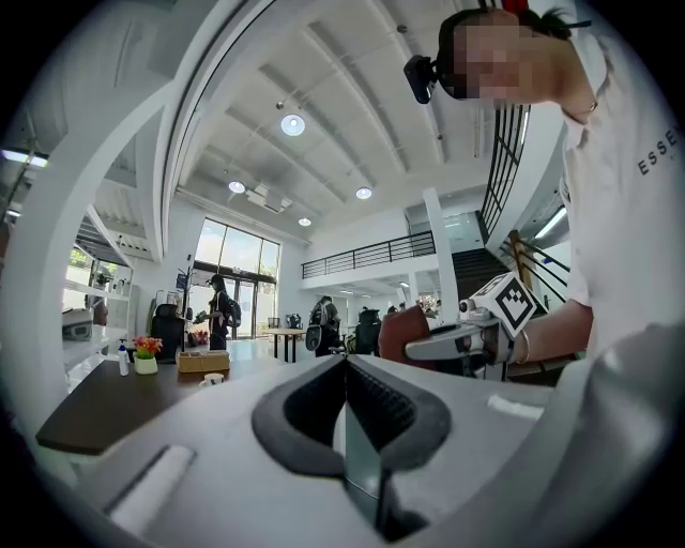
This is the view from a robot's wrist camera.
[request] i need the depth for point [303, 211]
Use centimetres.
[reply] Close to 700.2 cm.
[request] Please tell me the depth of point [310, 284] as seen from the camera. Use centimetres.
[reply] About 741.8 cm from the camera.
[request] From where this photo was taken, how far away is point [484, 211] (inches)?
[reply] Estimated at 162.1 in.
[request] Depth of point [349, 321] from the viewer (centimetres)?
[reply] About 709.9 cm.
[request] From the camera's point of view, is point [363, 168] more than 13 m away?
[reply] No.
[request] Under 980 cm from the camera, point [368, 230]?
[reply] Yes.
